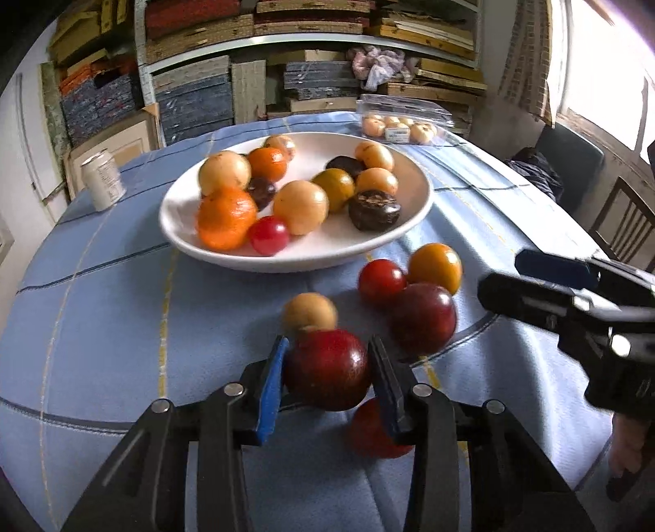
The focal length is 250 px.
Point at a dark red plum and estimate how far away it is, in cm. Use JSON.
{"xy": [327, 368], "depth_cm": 9.6}
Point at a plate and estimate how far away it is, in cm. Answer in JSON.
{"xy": [295, 257], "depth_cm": 13.4}
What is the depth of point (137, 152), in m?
0.83
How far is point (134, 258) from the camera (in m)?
0.19
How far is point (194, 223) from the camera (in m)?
0.20
